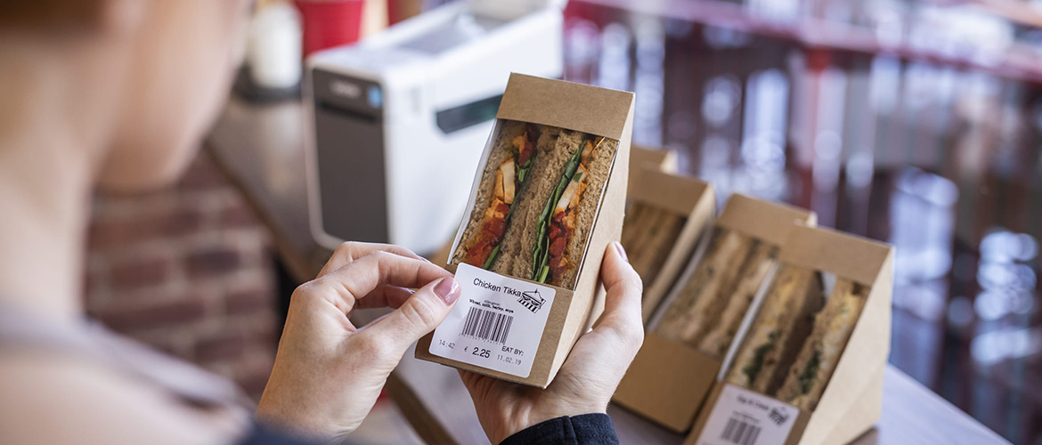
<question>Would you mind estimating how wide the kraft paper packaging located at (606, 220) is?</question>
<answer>The kraft paper packaging located at (606, 220) has a width of 8.8 cm.</answer>
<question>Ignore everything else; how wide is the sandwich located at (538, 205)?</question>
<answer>Width-wise, the sandwich located at (538, 205) comes in at 7.2 cm.</answer>
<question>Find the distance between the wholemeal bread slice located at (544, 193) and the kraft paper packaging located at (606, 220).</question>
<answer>A straight line from the wholemeal bread slice located at (544, 193) to the kraft paper packaging located at (606, 220) would be 4.0 cm long.</answer>
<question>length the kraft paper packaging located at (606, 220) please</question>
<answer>In real life, the kraft paper packaging located at (606, 220) is about 17.6 cm long.</answer>
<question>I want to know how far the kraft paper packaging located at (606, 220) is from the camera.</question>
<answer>Along the camera's viewing axis, the kraft paper packaging located at (606, 220) is 69.7 cm out.</answer>
